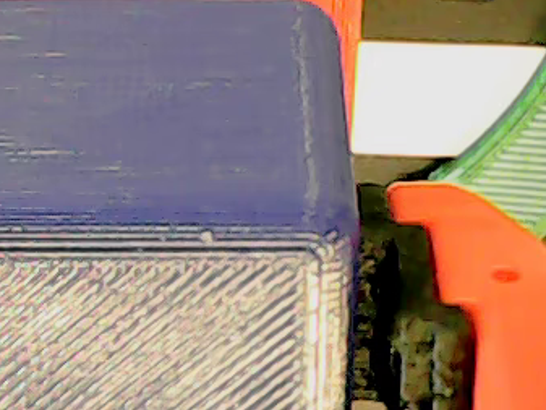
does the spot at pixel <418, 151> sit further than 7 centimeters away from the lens yes
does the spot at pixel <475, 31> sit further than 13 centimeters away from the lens no
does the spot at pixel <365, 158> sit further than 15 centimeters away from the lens no
